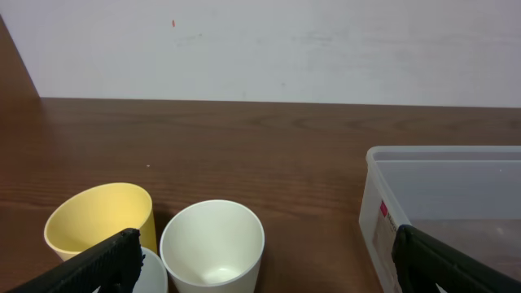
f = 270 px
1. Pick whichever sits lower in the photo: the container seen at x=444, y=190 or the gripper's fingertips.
The gripper's fingertips are lower in the photo.
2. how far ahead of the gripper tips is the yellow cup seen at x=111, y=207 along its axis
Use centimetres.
That'd be 12.6 cm.
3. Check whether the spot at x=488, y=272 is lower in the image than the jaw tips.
Yes.
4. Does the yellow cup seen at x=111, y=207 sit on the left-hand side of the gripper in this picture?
Yes
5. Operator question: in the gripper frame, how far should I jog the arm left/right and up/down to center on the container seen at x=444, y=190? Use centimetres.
Move the gripper 20.6 cm right and 10.2 cm down.
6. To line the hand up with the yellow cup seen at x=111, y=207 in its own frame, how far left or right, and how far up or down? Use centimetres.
It's 14.2 cm left and 8.8 cm down.
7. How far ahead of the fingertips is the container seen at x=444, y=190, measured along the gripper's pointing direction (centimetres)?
17.5 cm forward.
